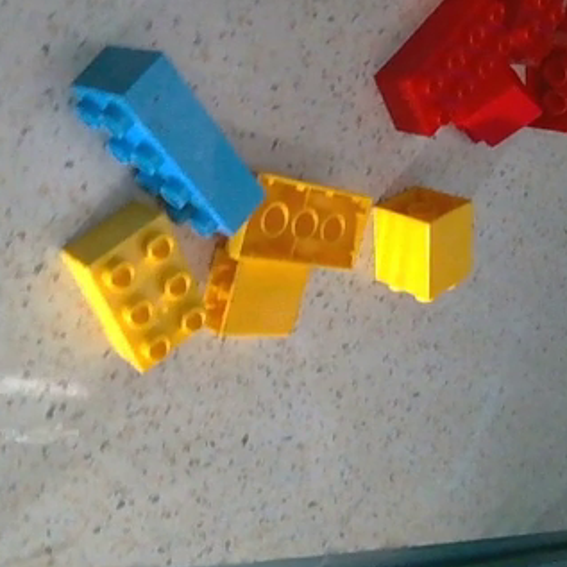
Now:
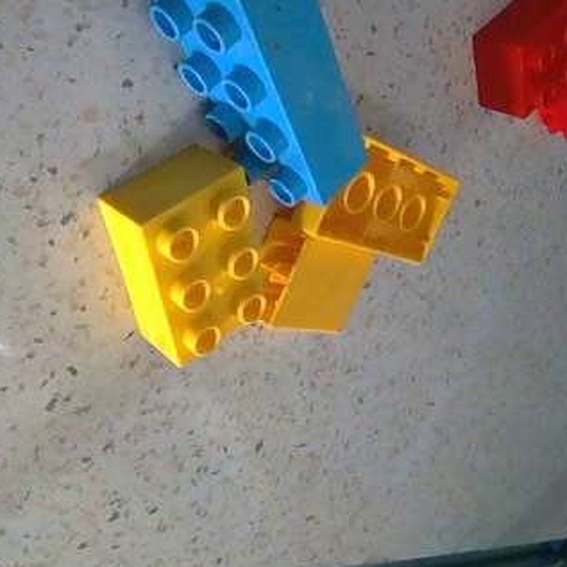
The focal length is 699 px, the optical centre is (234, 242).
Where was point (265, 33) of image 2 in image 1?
[149, 117]
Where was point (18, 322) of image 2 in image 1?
[13, 350]
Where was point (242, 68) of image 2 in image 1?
[144, 143]
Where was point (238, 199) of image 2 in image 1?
[162, 237]
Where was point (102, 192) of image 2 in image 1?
[63, 245]
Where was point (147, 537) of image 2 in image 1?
[154, 522]
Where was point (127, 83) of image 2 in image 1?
[69, 164]
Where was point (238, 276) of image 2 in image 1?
[175, 296]
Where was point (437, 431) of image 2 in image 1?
[431, 420]
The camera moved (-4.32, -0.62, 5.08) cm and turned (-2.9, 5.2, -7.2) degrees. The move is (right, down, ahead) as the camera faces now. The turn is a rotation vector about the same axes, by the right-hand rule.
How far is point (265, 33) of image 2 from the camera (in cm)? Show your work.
Same point in image 1: (149, 117)
Lens distortion: small
With the camera's turn undone = (149, 117) rotated by (2.9, -5.2, 7.2) degrees = (102, 64)
Parallax in x = 102 - 265 = -163 px
Pixels from centre = 102 - 234 = -132 px
Depth = (focal length × move right - pixels from centre × move ahead) / parallax = (699 × (-4.32) - (-132) × 5.08) / (-163) = (-3019.68 - (-670.56)) / (-163) = -2349.12 / (-163) = 14.4 cm
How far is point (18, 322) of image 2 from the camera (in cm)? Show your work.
Same point in image 1: (13, 350)
Lens distortion: small
With the camera's turn undone = (13, 350) rotated by (2.9, -5.2, 7.2) degrees = (-68, 284)
Parallax in x = -68 - 18 = -86 px
Pixels from centre = -68 - 234 = -302 px
Depth = (focal length × move right - pixels from centre × move ahead) / parallax = (699 × (-4.32) - (-302) × 5.08) / (-86) = (-3019.68 - (-1534.16)) / (-86) = -1485.52 / (-86) = 17.3 cm
